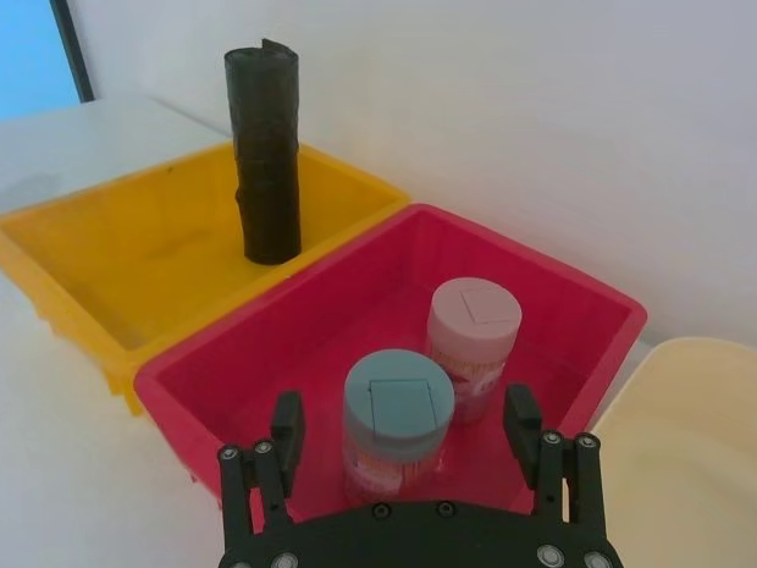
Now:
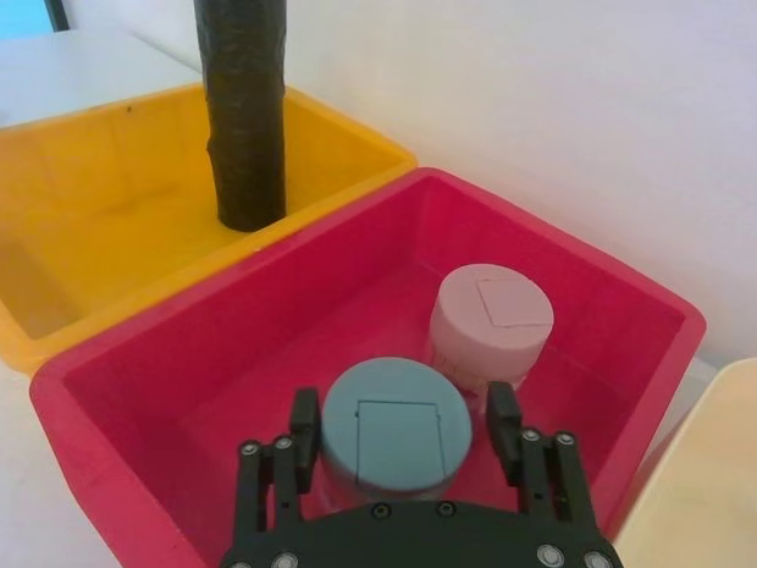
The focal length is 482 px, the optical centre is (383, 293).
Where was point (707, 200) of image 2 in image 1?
[644, 217]
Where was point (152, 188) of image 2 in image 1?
[187, 233]
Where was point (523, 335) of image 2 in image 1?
[497, 328]
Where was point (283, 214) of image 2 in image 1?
[300, 249]
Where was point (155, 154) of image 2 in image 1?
[190, 204]
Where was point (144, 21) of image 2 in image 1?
[163, 88]
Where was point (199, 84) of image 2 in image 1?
[227, 146]
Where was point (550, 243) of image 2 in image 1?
[520, 259]
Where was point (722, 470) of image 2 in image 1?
[671, 434]
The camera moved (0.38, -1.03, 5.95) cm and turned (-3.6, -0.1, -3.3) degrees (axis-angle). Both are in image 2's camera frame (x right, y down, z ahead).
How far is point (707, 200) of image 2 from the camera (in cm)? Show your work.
Match in image 1: (644, 217)
Lens distortion: small
Without the rotation = (644, 217) rotated by (3.6, 0.1, 3.3) degrees = (653, 201)
Disparity in x = 653 − 707 = -54 px
Pixels from centre = 653 − 383 = 270 px
Depth = (focal length × move right − pixels from centre × move ahead) / disparity = (482 × 0.38 − 270 × 5.95) / (-54) = (183.16 − 1606.5) / (-54) = -1423.34 / (-54) = 26.4 cm
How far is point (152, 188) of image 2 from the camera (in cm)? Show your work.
Match in image 1: (187, 233)
Lens distortion: small
Without the rotation = (187, 233) rotated by (3.6, 0.1, 3.3) degrees = (191, 191)
Disparity in x = 191 − 152 = 39 px
Pixels from centre = 191 − 383 = -192 px
Depth = (focal length × move right − pixels from centre × move ahead) / disparity = (482 × 0.38 − (-192) × 5.95) / 39 = (183.16 − (-1142.4)) / 39 = 1325.56 / 39 = 34.0 cm
